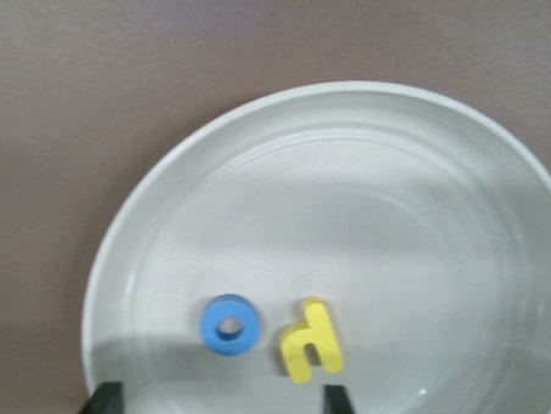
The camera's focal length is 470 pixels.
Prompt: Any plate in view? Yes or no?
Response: yes

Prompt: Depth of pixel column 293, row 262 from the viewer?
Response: 0.195 metres

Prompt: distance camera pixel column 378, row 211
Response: 0.195 metres

